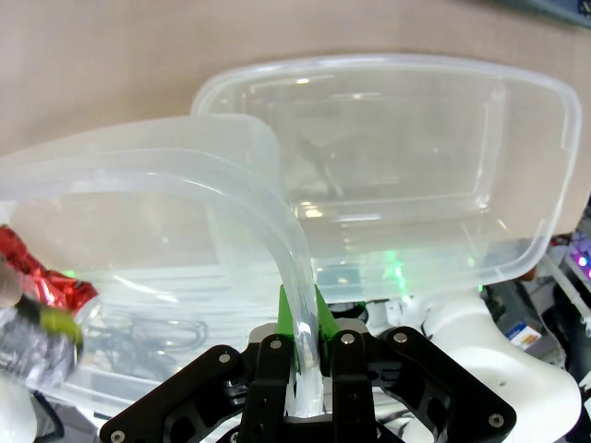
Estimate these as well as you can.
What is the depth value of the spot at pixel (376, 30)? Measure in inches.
10
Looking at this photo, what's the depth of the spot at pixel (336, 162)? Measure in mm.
336
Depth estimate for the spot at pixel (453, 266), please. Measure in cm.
34
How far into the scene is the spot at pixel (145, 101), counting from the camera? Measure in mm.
293
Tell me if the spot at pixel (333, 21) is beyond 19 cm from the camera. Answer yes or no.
Yes
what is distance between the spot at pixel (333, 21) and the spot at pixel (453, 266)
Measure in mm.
278
